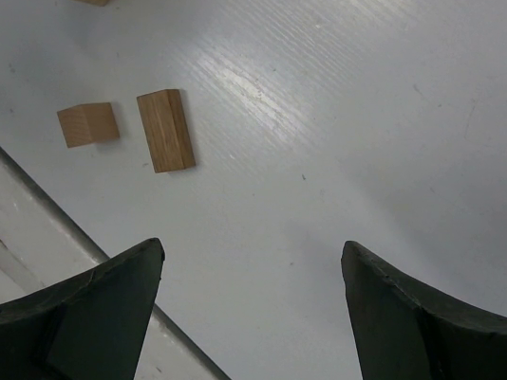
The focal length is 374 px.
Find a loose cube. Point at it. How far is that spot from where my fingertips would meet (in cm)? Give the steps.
Where the fingertips would meet: at (251, 247), depth ≈ 14.9 cm
Loose cube: at (86, 125), depth ≈ 28.6 cm
Forward = object depth − fingertip depth = 28.6 − 14.9 = 13.7 cm
Right of the fingertips ≈ -13.2 cm
Down from the fingertips ≈ -7.7 cm
Total distance = √(forward² + right² + down²) = √(13.7² + (-13.2)² + (-7.7)²) = 20.5 cm
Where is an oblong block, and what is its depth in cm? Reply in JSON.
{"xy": [165, 129], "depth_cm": 27.6}
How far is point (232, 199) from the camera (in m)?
0.287
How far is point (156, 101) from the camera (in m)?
0.273
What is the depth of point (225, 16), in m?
0.250
